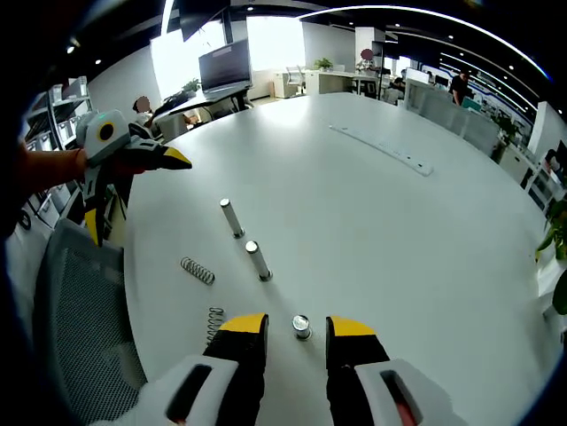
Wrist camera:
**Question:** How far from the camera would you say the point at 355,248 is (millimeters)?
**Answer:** Somewhere near 221 millimeters.

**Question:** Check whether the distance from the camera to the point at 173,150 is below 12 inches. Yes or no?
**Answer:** yes

